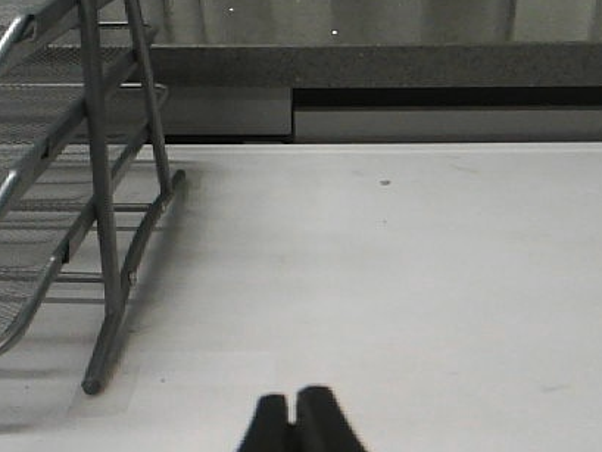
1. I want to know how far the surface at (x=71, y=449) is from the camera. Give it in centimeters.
34.6 cm.
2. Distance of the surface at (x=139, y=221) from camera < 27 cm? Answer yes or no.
No.
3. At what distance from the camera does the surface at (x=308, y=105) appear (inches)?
27.0 in.
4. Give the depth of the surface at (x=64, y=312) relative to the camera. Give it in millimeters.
448 mm.
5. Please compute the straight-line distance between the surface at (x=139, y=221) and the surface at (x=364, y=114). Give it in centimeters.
25.4 cm.
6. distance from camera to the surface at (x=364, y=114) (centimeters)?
68.4 cm.
